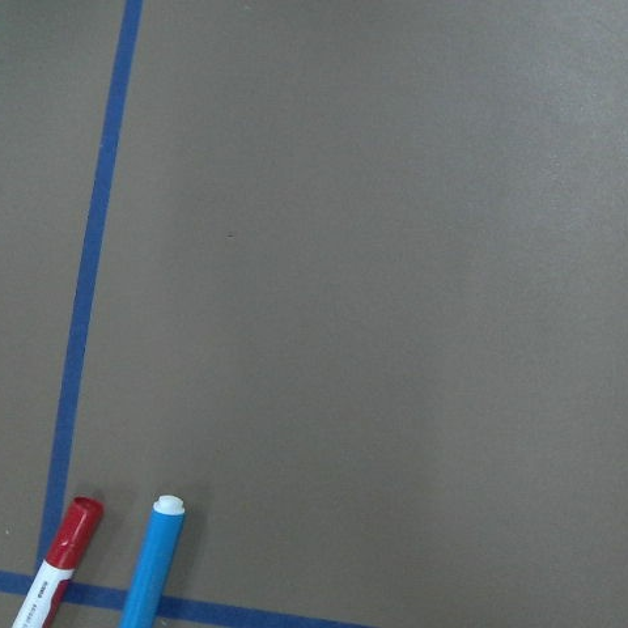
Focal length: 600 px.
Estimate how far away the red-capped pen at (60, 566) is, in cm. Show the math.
Physical span ≈ 1.5 cm
Endpoints: (44, 559), (73, 572)
Apparent span = √((73 − 44)² + (572 − 559)²) = 32 px
Depth = focal length × physical span ÷ apparent span = 600 × 1.5 ÷ 32 = 28.1 cm
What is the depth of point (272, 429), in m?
0.300
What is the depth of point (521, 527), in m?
0.285
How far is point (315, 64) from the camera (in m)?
0.323
